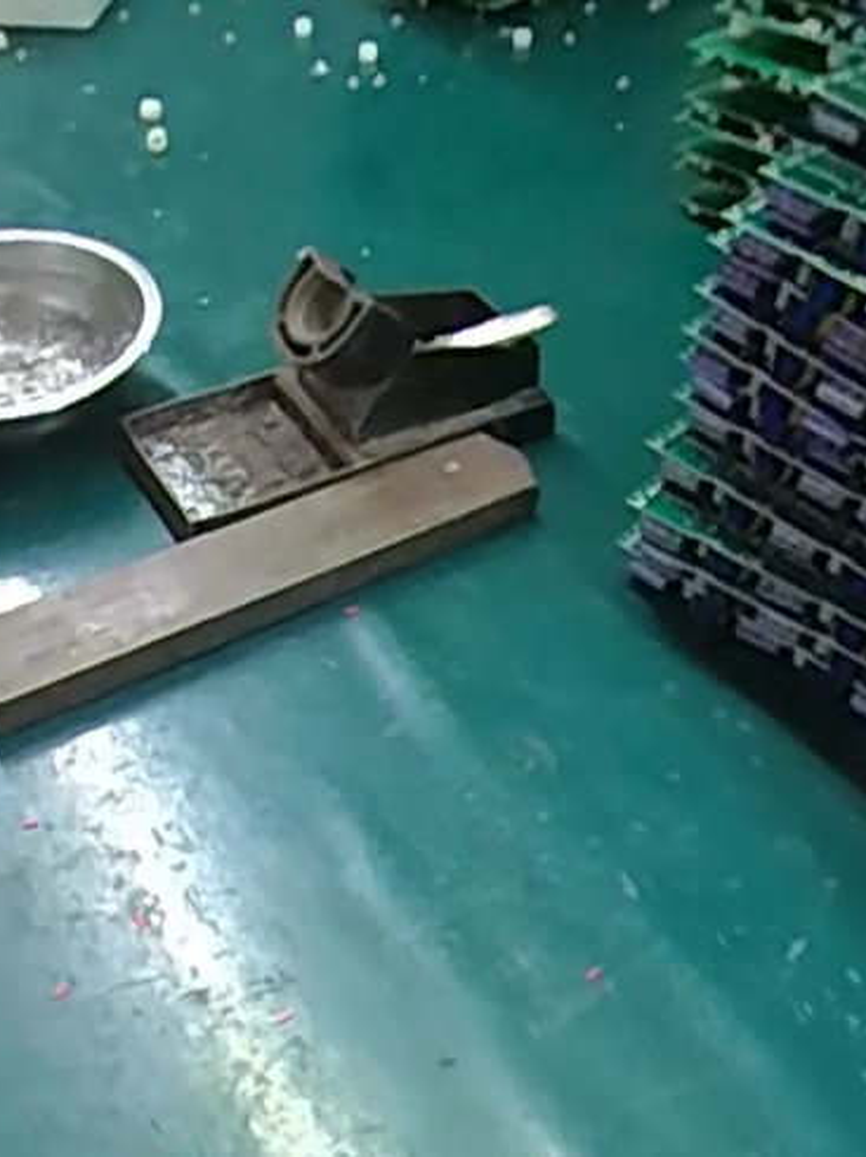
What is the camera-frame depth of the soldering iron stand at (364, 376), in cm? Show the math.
Opposite edges: (125, 457), (535, 342)
True span parallel to the image plane ≈ 15.4 cm
Apparent span = √((535 - 125)² + (457 - 342)²) = 426 px
Focal length ≈ 1320 px
Distance = focal length × true span / apparent span = 1320 × 15.4 / 426 = 47.7 cm
